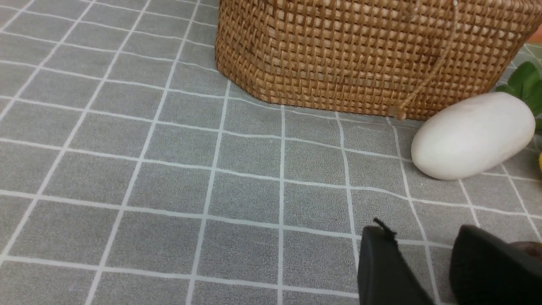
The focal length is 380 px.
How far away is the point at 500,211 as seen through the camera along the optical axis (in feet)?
0.961

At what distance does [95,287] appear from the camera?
7.67 inches

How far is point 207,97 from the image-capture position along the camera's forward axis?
0.316m

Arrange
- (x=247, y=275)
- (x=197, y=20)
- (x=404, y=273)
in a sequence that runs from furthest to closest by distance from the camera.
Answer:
(x=197, y=20) → (x=247, y=275) → (x=404, y=273)

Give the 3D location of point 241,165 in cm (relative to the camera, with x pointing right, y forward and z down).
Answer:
(-2.3, 27.2, 0.6)

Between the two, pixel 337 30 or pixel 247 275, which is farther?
pixel 337 30

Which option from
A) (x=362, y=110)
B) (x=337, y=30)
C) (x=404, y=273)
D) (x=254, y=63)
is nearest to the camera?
(x=404, y=273)

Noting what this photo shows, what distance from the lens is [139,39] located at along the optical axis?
1.157ft

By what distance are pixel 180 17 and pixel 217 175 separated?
8.36 inches

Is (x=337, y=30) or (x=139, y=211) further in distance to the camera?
(x=337, y=30)

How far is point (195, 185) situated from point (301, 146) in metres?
0.090

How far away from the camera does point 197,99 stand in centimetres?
31.1

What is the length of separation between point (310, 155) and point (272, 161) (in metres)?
0.033

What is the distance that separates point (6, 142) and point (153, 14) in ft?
0.664

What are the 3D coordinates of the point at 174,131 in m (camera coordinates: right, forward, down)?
(-0.073, 0.281, -0.019)

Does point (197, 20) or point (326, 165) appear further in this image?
point (197, 20)

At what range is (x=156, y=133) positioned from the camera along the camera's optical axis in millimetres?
277

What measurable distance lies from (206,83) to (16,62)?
0.147 m

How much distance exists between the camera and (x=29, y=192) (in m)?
0.224

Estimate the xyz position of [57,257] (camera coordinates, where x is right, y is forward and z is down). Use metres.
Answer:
(-0.113, 0.201, 0.052)

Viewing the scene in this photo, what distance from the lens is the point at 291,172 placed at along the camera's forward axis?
277mm

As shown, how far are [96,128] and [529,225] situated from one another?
326 mm

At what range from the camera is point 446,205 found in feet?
0.936
